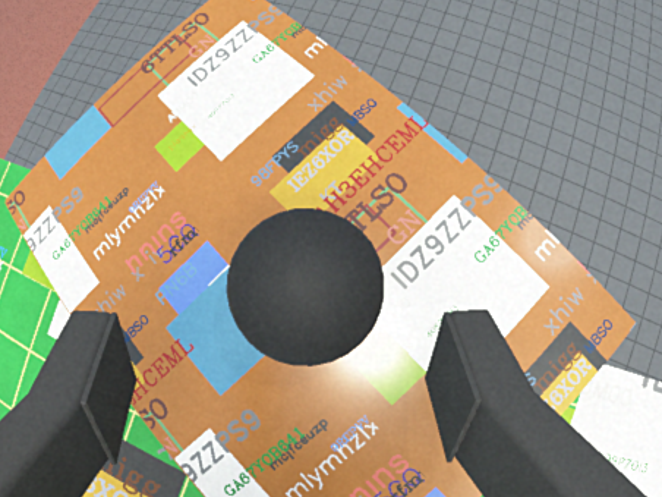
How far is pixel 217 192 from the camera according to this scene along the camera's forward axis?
0.17m

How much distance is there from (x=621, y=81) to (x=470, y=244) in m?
0.12

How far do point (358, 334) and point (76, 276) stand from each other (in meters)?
0.11

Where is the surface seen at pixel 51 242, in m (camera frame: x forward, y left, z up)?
(0.169, 0.109, 0.002)

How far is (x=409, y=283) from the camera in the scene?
0.15 meters

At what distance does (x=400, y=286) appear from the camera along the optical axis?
0.15 m

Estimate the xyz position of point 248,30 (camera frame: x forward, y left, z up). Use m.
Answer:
(0.179, 0.032, 0.087)

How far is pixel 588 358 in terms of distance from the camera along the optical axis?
13.7cm

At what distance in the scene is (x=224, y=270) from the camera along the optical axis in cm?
15.8

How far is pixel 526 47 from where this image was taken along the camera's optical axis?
195mm

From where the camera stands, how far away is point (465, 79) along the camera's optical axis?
0.638 feet

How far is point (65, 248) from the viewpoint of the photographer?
168 millimetres
